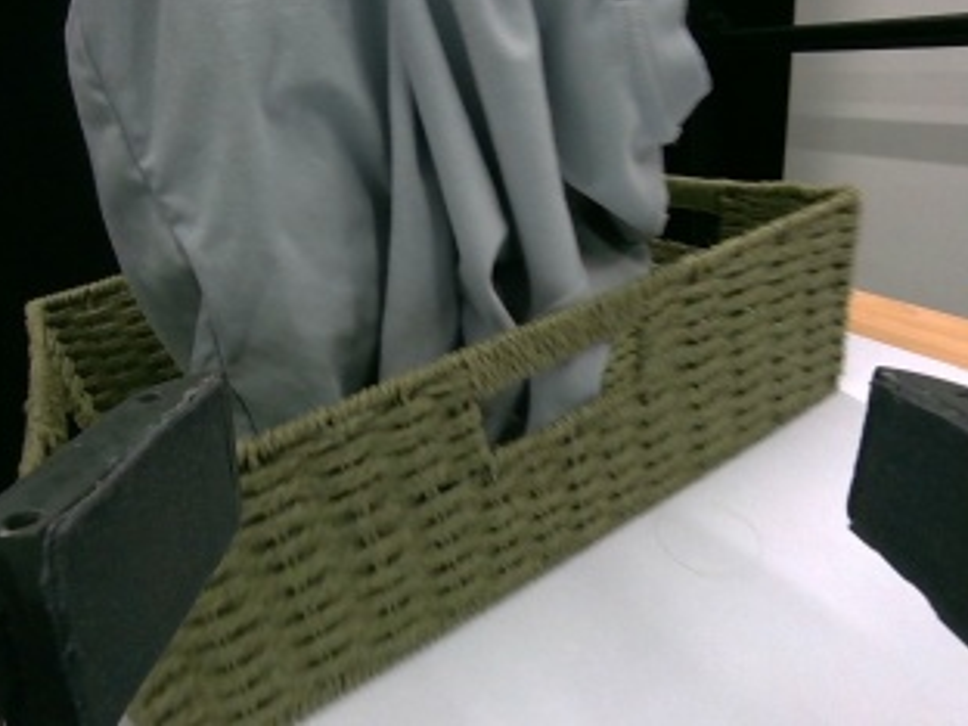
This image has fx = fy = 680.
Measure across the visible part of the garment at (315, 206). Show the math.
True size ≈ 21.2 cm
Endpoints: (103, 206), (665, 206)
Size in pixels = 665 − 103 = 562 px
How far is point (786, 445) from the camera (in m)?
0.353
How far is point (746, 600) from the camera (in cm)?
27.3
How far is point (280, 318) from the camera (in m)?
0.236
